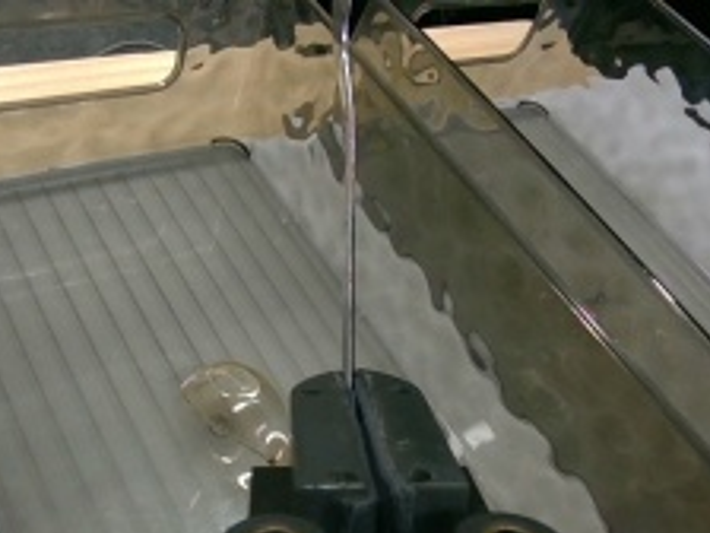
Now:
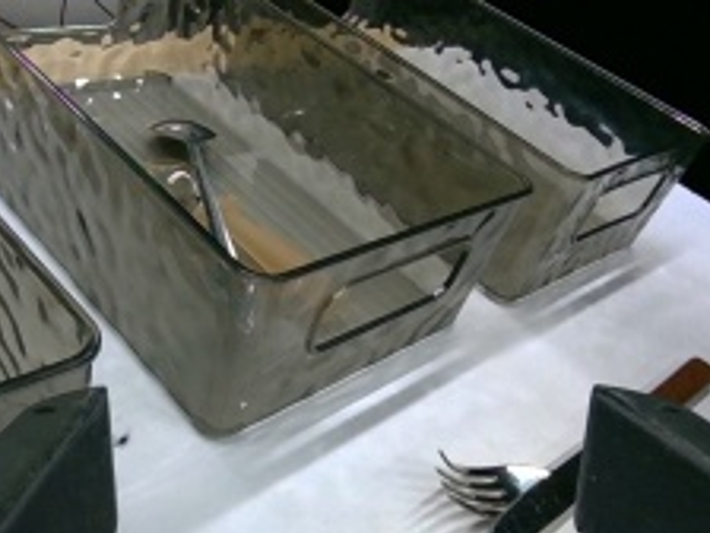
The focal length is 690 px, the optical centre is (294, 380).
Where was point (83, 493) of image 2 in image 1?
on the gripper
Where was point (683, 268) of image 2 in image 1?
out of view
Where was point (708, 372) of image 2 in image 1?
out of view
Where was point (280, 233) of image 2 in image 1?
hidden
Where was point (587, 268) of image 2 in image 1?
out of view
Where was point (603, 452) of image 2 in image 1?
on the gripper
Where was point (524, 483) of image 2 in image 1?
out of view
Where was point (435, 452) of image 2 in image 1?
out of view
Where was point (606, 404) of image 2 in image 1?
on the gripper
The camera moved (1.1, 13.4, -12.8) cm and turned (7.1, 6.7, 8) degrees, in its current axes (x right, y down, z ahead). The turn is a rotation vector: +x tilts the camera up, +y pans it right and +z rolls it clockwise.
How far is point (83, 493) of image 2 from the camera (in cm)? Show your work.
Same point in image 1: it moves with the camera, so can't triangulate
Estimated depth ≈ 8.9 cm
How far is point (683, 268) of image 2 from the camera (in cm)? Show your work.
Same point in image 1: out of view, so can't triangulate
Estimated depth ≈ 43.3 cm
